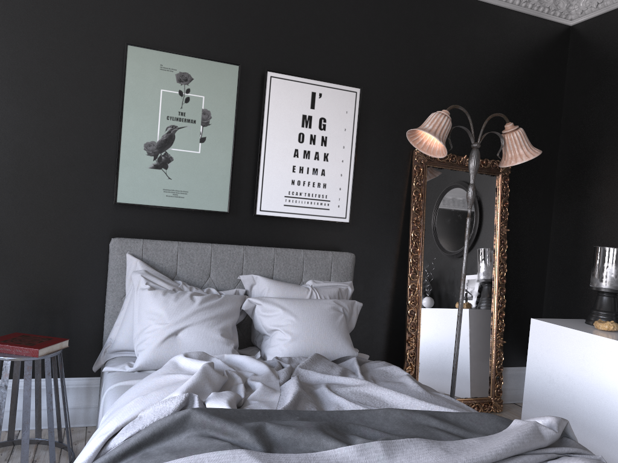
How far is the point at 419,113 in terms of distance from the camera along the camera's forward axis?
4.44 meters

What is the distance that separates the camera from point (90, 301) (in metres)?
3.62

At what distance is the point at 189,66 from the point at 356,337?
243 centimetres

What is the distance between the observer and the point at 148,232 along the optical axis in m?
3.73

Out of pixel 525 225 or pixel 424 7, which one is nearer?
pixel 424 7

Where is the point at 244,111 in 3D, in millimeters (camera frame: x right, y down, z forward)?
(-475, -960, 3918)

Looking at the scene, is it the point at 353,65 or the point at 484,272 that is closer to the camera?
the point at 353,65

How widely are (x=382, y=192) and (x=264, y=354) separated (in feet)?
5.69

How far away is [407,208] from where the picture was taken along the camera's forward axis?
4456 millimetres

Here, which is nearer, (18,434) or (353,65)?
(18,434)

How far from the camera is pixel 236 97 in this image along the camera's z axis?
12.6ft

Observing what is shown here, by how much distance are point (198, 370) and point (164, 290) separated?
1.05 meters

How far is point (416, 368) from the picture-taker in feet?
14.2

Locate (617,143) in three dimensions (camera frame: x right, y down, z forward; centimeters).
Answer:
(255, -82, 443)

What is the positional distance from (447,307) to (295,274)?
4.62ft

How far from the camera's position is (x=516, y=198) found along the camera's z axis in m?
4.86

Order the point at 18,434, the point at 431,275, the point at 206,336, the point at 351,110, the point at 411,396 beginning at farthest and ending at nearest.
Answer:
the point at 431,275 > the point at 351,110 > the point at 18,434 > the point at 206,336 > the point at 411,396

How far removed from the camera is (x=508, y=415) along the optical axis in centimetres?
458

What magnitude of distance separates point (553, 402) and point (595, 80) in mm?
2774

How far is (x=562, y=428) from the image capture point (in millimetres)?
2195

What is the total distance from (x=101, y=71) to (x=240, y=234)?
1444 mm

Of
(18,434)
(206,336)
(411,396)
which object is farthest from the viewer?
(18,434)

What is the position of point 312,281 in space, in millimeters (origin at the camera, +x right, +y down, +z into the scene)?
(29, 291, 3979)
